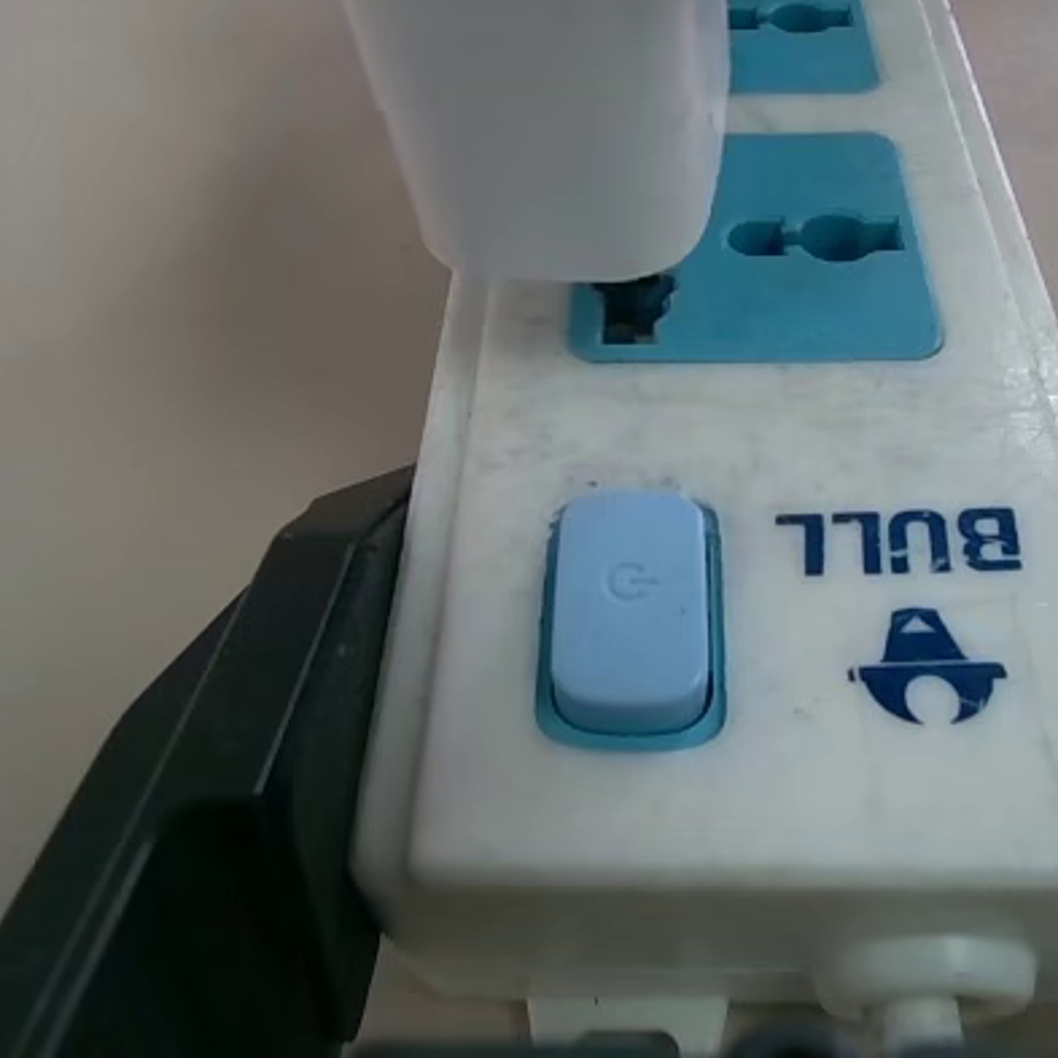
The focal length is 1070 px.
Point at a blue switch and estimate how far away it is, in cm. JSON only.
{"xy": [631, 615], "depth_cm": 7.2}
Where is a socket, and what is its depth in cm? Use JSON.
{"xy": [760, 286], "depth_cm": 9.7}
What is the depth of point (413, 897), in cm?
6.7
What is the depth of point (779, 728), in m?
0.069
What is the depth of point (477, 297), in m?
0.098
